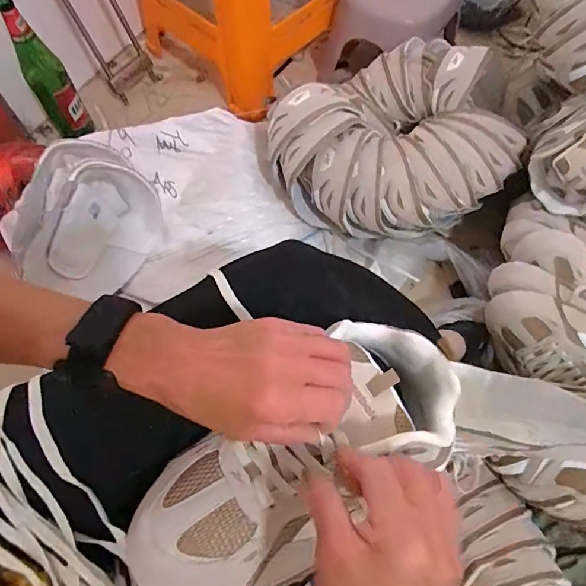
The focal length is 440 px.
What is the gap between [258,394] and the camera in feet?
0.783

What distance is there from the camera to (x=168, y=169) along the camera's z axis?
2.506 ft

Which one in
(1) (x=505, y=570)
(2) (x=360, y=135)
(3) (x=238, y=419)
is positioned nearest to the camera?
(3) (x=238, y=419)

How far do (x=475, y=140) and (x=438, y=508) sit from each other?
0.607 meters

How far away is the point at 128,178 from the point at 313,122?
0.284 metres

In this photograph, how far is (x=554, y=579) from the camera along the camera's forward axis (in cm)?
48.3

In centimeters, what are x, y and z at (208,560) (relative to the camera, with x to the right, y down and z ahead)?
(-5.3, 16.8, 27.7)

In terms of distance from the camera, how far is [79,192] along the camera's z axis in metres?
0.633

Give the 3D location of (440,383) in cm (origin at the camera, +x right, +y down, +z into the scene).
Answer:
(11.1, 6.8, 33.2)

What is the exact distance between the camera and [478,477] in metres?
0.529

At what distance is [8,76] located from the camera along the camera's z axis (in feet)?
2.568

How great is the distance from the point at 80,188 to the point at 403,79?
0.568 m

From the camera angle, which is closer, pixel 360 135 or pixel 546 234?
pixel 546 234

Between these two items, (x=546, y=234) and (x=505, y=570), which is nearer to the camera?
(x=505, y=570)

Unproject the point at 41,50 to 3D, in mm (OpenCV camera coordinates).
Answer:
(-418, -403, 734)

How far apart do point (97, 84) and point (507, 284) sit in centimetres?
93.8

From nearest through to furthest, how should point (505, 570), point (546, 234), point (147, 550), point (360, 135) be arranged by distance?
point (147, 550) < point (505, 570) < point (546, 234) < point (360, 135)

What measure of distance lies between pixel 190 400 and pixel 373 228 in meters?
0.533

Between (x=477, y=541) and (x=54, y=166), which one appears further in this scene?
(x=54, y=166)

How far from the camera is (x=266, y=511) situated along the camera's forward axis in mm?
289

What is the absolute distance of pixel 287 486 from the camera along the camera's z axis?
29.1 centimetres

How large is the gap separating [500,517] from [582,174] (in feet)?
1.551

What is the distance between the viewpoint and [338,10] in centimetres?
91.3
